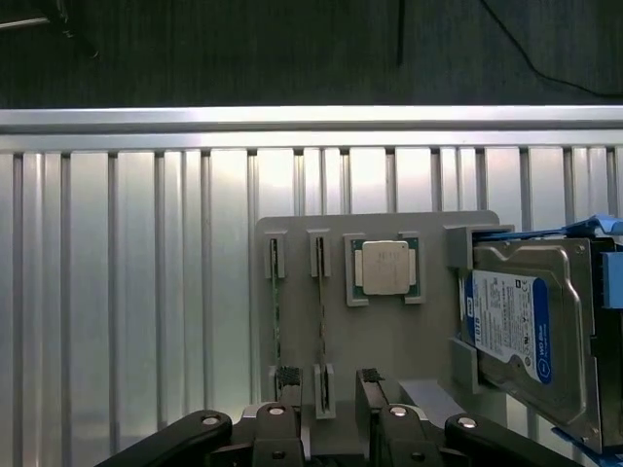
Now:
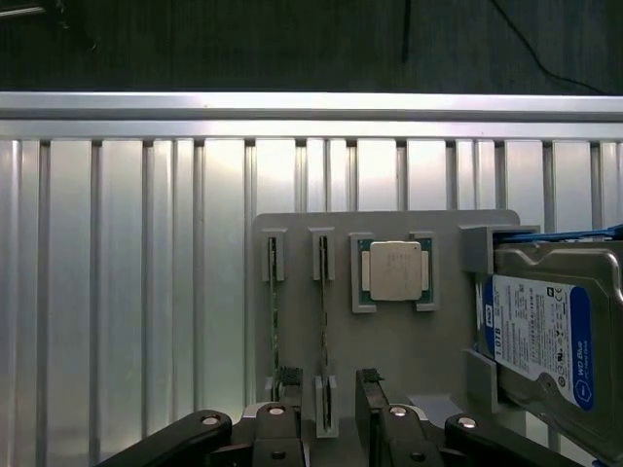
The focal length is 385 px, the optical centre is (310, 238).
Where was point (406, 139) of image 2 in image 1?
[394, 147]
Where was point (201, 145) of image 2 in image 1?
[208, 155]
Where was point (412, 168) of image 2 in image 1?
[400, 174]
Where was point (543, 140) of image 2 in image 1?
[520, 146]
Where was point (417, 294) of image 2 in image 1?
[405, 288]
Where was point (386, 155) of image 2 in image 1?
[377, 162]
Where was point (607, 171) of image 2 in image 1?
[579, 174]
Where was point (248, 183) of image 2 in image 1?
[251, 189]
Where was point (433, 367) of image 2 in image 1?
[421, 354]
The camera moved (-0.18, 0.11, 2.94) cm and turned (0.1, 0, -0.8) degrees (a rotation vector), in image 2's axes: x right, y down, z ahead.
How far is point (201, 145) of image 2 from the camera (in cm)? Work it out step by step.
In image 1: (208, 155)
Lens distortion: small
Without the rotation = (208, 155) rotated by (-0.1, 0, 0.8) degrees = (209, 154)
Parallax in y = 154 - 145 = 9 px, too small to triangulate
Estimated depth ≈ 30.4 cm
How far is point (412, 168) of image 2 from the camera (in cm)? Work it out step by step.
In image 1: (400, 174)
Lens distortion: small
Without the rotation = (400, 174) rotated by (-0.1, 0, 0.8) degrees = (401, 176)
Parallax in x = 401 - 412 = -11 px
Pixels from centre = 401 - 310 = 91 px
Depth = (focal length · move right - pixels from centre · move ahead) / parallax = (385 · (-0.18) - 91 · 2.94) / (-11) = (-69.3 - 267.54) / (-11) = -336.84 / (-11) = 30.6 cm
